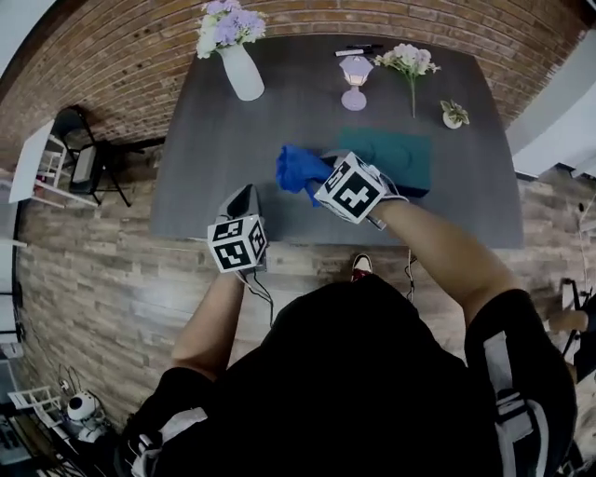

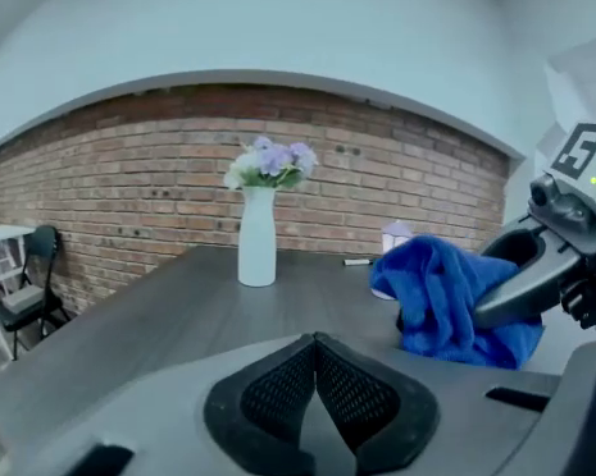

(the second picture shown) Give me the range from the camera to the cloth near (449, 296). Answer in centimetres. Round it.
about 10 centimeters
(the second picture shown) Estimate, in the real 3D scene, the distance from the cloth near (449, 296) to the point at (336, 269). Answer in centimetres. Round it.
about 52 centimeters
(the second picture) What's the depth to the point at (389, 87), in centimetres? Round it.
about 58 centimeters
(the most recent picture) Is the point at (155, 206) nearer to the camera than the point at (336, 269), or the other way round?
the point at (336, 269)
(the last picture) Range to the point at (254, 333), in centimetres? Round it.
about 29 centimeters
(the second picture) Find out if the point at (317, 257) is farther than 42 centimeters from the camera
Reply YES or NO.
YES
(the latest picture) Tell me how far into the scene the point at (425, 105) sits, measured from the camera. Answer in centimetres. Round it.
about 61 centimeters
